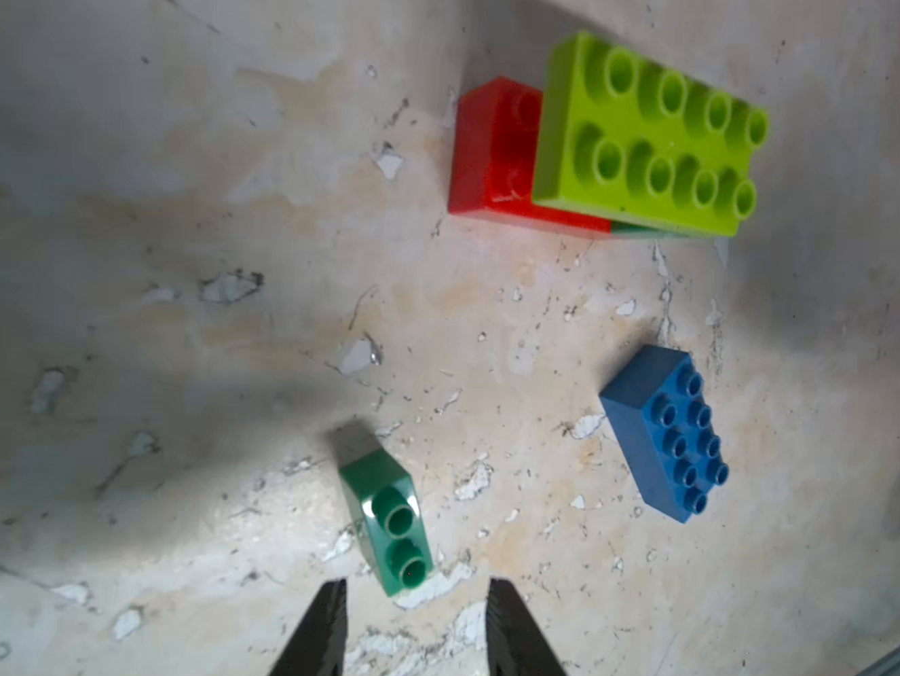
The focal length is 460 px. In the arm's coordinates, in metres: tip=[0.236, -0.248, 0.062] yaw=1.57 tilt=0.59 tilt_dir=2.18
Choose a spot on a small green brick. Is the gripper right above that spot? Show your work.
Small green brick: pixel (389, 521)
Where the gripper would land: (371, 534)
Gap right in the image ≈ 0.004 m
Gap up in the image ≈ 0.003 m
Image right, in the arm's axes = (cos(yaw), sin(yaw)) = (cos(1.57), sin(1.57)) = (0.001, 1.000)
Image up, in the arm's axes = (-sin(yaw), cos(yaw)) = (-1.000, 0.001)
Move = gap right × image right + gap up × image up = 0.004 × (0.001, 1.000) + 0.003 × (-1.000, 0.001) = (-0.003, 0.004) m
New position = tip + move = (0.236, -0.248) + (-0.003, 0.004) = (0.233, -0.244) m
Distance to move = √((-0.003)² + 0.004²) = 0.005 m
Lined up (within 0.02 m)? 0.005 < 0.02, so yes
